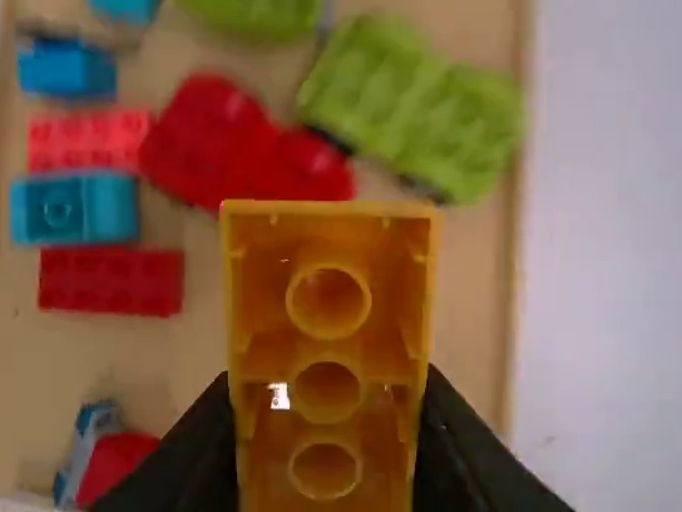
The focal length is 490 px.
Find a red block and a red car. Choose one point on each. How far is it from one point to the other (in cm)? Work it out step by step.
Red block: pixel (95, 280), depth ≈ 22.7 cm
Red car: pixel (216, 148), depth ≈ 21.8 cm
Gap in the image plane ≈ 8.4 cm
Depth gap = 22.7 - 21.8 = 0.9 cm
Straight-line distance = √(gap in the image plane² + depth gap²) = √(8.4² + 0.9²) = 8.4 cm
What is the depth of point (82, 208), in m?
0.229
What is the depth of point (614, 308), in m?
0.229
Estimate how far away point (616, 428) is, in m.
0.227
